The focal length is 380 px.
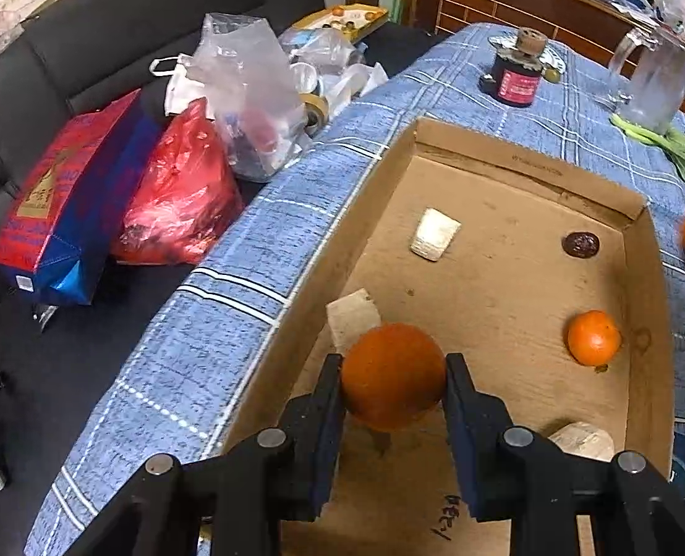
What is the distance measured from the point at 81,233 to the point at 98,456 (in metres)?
0.417

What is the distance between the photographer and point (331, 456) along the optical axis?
0.086 m

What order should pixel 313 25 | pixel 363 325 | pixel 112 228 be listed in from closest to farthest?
pixel 363 325, pixel 112 228, pixel 313 25

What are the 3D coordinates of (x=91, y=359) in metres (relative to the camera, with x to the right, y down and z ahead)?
(-0.412, 0.133, 0.508)

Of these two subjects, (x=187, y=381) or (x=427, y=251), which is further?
(x=427, y=251)

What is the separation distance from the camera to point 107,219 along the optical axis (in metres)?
0.503

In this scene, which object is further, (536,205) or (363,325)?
(536,205)

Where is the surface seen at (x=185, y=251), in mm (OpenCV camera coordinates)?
(-259, -42, 586)

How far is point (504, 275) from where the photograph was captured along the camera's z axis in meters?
0.228

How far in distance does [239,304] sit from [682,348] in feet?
1.007

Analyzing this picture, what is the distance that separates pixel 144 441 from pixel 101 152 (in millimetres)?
476

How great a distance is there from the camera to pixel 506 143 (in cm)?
25.3

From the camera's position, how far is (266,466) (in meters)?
0.073

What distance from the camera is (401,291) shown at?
8.73 inches

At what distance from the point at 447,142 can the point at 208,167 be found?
0.432 metres

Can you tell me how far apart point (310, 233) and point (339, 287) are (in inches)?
1.67

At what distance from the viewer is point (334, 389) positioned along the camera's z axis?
100mm

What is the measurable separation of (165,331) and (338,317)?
4.06 inches

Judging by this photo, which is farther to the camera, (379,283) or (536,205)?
(536,205)

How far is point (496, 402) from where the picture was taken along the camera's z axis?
0.088 metres

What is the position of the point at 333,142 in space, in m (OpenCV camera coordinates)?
(-0.009, -0.111, 0.299)

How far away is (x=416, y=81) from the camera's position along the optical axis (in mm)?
358

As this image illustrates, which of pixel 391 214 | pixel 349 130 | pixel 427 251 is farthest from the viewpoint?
pixel 349 130
